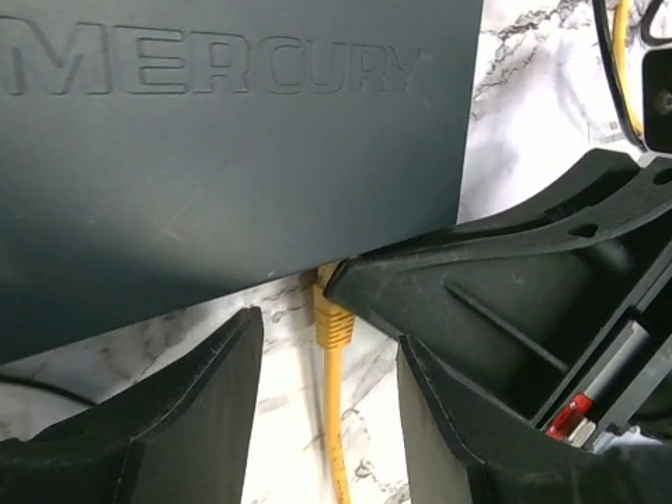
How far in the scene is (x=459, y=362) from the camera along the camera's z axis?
17.9 cm

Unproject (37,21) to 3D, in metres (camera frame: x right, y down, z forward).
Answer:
(-0.046, -0.035, 0.086)

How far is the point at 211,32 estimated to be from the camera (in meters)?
0.107

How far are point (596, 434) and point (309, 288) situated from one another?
10.3 centimetres

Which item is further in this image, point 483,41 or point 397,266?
point 483,41

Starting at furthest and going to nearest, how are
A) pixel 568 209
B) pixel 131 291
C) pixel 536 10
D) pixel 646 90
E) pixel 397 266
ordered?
pixel 536 10
pixel 646 90
pixel 568 209
pixel 397 266
pixel 131 291

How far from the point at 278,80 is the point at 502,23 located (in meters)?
0.143

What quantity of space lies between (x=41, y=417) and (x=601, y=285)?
6.51 inches

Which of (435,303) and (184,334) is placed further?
(435,303)

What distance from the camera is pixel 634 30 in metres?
0.333

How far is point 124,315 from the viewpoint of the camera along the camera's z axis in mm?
109

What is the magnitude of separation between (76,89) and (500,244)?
125 mm

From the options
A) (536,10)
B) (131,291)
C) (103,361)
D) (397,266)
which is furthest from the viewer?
(536,10)

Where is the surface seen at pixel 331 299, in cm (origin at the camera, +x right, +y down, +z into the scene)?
(-0.1, 1.5, 16.9)

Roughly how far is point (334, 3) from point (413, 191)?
2.37 inches

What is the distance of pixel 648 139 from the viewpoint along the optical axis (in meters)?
0.224

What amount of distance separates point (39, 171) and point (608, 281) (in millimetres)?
162

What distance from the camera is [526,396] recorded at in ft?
0.588

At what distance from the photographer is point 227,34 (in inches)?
4.32

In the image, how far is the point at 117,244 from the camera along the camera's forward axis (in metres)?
0.104

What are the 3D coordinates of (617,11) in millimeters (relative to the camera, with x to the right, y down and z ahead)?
(156, -133, 303)

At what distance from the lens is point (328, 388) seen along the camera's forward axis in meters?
0.197

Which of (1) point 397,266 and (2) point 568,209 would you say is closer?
(1) point 397,266
